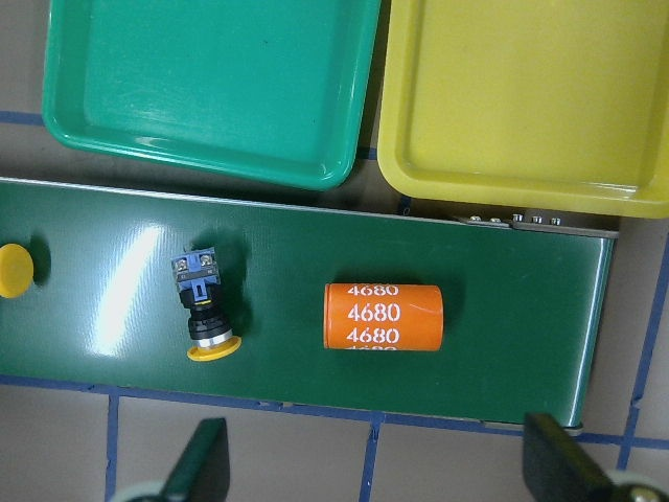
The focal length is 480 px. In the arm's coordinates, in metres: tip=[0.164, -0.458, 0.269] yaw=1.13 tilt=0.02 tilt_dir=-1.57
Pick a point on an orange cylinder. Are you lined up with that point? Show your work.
Orange cylinder: at (368, 316)
Spot straight below the gripper: (359, 313)
Error right in the image ~ 0.006 m
Error up in the image ~ -0.003 m
Image right, in the arm's axes = (cos(yaw), sin(yaw)) = (cos(1.13), sin(1.13)) = (0.427, 0.904)
Image up, in the arm's axes = (-sin(yaw), cos(yaw)) = (-0.904, 0.427)
Move = error right * image right + error up * image up = 0.006 * (0.427, 0.904) + (-0.003) * (-0.904, 0.427) = (0.005, 0.004) m
New position = tip + move = (0.164, -0.458) + (0.005, 0.004) = (0.169, -0.454) m
Distance to move = sqrt(0.005**2 + 0.004**2) = 0.006 m
Lined up (within 0.02 m)? 0.006 < 0.02, so yes
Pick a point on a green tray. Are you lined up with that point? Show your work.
Green tray: at (247, 89)
Spot straight below the gripper: (359, 313)
Error right in the image ~ -0.090 m
Error up in the image ~ 0.169 m
Image right, in the arm's axes = (cos(yaw), sin(yaw)) = (cos(1.13), sin(1.13)) = (0.427, 0.904)
Image up, in the arm's axes = (-sin(yaw), cos(yaw)) = (-0.904, 0.427)
Move = error right * image right + error up * image up = -0.090 * (0.427, 0.904) + 0.169 * (-0.904, 0.427) = (-0.191, -0.009) m
New position = tip + move = (0.164, -0.458) + (-0.191, -0.009) = (-0.027, -0.467) m
Distance to move = sqrt((-0.191)**2 + (-0.009)**2) = 0.191 m
Lined up (within 0.02 m)? 0.191 >= 0.02, so no
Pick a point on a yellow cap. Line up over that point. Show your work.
Yellow cap: at (17, 269)
Spot straight below the gripper: (359, 313)
Error right in the image ~ -0.246 m
Error up in the image ~ 0.030 m
Image right, in the arm's axes = (cos(yaw), sin(yaw)) = (cos(1.13), sin(1.13)) = (0.427, 0.904)
Image up, in the arm's axes = (-sin(yaw), cos(yaw)) = (-0.904, 0.427)
Move = error right * image right + error up * image up = -0.246 * (0.427, 0.904) + 0.030 * (-0.904, 0.427) = (-0.132, -0.210) m
New position = tip + move = (0.164, -0.458) + (-0.132, -0.210) = (0.032, -0.668) m
Distance to move = sqrt((-0.132)**2 + (-0.210)**2) = 0.248 m
Lined up to begin with (within 0.02 m)? 0.248 >= 0.02, so no
